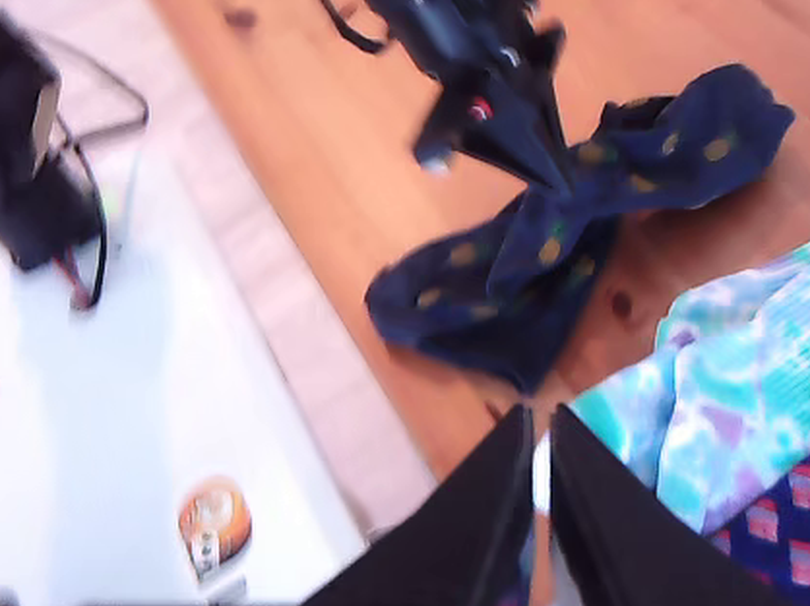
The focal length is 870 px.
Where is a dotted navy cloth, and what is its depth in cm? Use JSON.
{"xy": [489, 301], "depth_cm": 48.9}
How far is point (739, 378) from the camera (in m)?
0.437
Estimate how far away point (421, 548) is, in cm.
8.8
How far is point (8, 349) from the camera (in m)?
0.524
